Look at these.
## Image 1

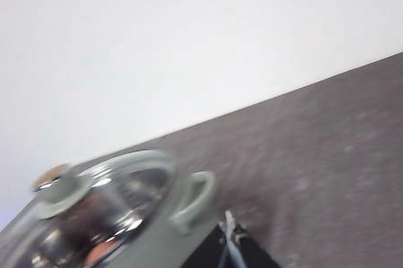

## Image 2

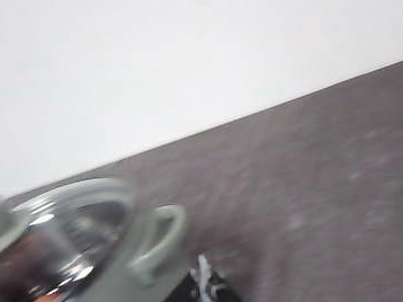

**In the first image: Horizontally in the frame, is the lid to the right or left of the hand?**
Left.

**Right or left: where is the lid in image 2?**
Left.

